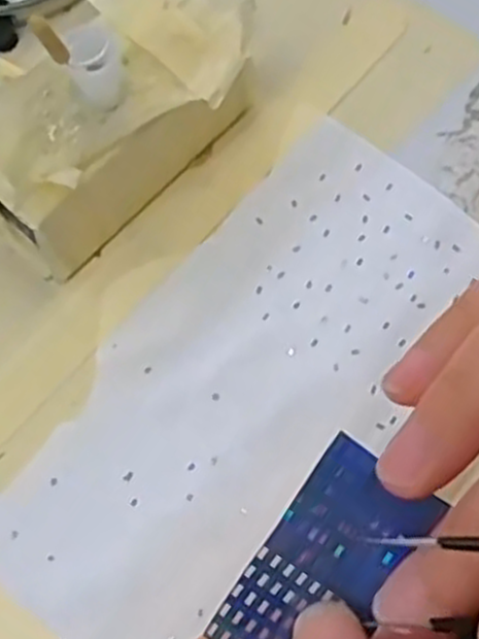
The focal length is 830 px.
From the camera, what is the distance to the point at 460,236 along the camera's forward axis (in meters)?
0.232

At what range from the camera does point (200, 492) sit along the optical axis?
0.211 m

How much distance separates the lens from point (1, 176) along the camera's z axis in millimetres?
205

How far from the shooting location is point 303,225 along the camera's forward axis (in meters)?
0.237

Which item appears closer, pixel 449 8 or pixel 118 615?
pixel 118 615

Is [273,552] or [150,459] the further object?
[150,459]

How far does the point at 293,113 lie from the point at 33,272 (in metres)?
0.089

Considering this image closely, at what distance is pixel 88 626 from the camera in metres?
0.201

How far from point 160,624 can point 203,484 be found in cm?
3.5

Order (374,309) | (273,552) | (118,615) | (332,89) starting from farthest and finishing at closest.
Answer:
1. (332,89)
2. (374,309)
3. (118,615)
4. (273,552)

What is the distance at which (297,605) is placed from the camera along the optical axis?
15.1 centimetres

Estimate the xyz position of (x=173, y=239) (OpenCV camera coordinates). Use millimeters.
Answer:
(-19, -23, 237)

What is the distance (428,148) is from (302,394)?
84 mm

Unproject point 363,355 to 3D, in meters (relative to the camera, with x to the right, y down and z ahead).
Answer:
(0.033, 0.010, 0.221)

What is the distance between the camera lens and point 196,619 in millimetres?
200

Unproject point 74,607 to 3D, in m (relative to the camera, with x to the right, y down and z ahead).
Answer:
(-0.040, 0.071, 0.203)

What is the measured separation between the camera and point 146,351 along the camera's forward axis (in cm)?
22.5

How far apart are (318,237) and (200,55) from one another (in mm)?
58

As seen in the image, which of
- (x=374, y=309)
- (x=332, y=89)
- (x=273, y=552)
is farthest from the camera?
(x=332, y=89)

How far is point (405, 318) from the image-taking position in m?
0.224

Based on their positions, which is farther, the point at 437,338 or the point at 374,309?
the point at 374,309

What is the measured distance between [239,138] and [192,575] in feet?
0.412

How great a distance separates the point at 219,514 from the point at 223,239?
77 mm
